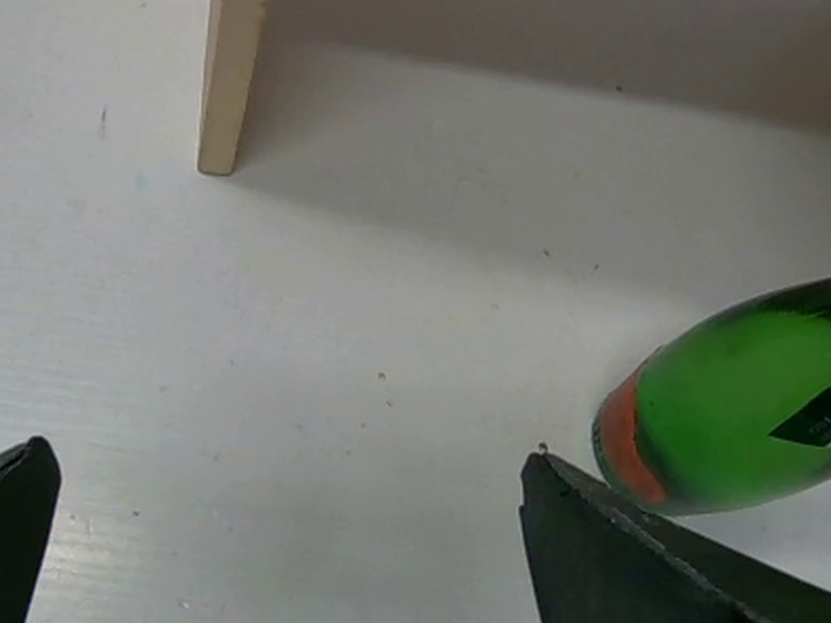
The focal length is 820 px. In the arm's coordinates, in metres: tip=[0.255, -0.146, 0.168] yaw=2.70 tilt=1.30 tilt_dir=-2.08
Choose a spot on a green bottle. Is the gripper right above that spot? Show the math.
Green bottle: pixel (798, 380)
Where the gripper would land: (190, 593)
Gap right in the image ≈ 0.165 m
Gap up in the image ≈ 0.054 m
Image right, in the arm's axes = (cos(yaw), sin(yaw)) = (cos(2.70), sin(2.70)) = (-0.904, 0.427)
Image up, in the arm's axes = (-sin(yaw), cos(yaw)) = (-0.427, -0.904)
Move = gap right · image right + gap up · image up = 0.165 · (-0.904, 0.427) + 0.054 · (-0.427, -0.904) = (-0.172, 0.022) m
Goal = tip + move = (0.255, -0.146) + (-0.172, 0.022) = (0.083, -0.124) m
Distance to move = √((-0.172)² + 0.022²) = 0.173 m
Lined up (within 0.02 m)? 0.173 ≥ 0.02, so no
